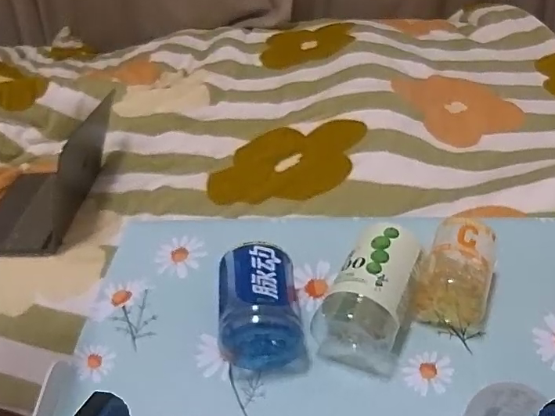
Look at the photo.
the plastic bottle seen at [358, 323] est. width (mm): 63
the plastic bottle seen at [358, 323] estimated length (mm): 120
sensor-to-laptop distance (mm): 817
